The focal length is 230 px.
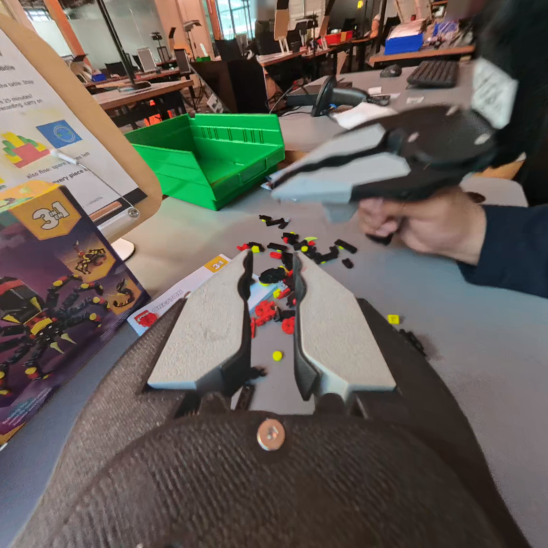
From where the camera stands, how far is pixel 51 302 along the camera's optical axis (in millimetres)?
186

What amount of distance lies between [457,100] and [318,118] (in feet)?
1.226

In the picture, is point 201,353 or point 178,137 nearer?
point 201,353

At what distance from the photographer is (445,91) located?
28.31 inches

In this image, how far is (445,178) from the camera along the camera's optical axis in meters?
0.156

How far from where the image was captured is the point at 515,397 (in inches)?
6.43

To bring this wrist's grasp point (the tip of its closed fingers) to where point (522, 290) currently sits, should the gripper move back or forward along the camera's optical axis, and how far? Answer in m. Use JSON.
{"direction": "forward", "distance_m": 0.069}

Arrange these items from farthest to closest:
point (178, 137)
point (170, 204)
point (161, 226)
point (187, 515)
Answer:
point (178, 137) > point (170, 204) > point (161, 226) > point (187, 515)

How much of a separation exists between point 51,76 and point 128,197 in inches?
5.63

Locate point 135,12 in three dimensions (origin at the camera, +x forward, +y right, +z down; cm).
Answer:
(476.0, -286.9, -540.4)

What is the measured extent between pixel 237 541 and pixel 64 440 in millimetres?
227

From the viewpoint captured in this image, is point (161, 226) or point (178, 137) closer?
point (161, 226)

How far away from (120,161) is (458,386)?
0.428 metres

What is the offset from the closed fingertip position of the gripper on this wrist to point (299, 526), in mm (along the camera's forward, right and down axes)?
(-114, 5, 57)

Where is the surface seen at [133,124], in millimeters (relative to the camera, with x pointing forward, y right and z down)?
(1613, -984, -1048)

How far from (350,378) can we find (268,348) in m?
0.156

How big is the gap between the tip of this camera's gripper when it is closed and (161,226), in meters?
0.317

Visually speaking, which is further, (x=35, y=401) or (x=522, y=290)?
(x=522, y=290)

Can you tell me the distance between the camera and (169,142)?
1.821 feet

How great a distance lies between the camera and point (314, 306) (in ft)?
0.295

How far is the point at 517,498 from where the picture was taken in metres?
0.130

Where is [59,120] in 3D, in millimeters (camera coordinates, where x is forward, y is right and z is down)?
(257, -240, -172)

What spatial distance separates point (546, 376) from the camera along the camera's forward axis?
0.557 ft

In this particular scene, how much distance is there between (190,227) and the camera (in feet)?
1.252

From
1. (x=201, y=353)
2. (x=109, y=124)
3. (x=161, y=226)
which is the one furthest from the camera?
(x=161, y=226)

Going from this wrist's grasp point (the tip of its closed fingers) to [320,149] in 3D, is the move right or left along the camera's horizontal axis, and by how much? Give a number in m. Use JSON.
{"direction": "right", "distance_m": 0.039}

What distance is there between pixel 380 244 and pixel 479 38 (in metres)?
0.188
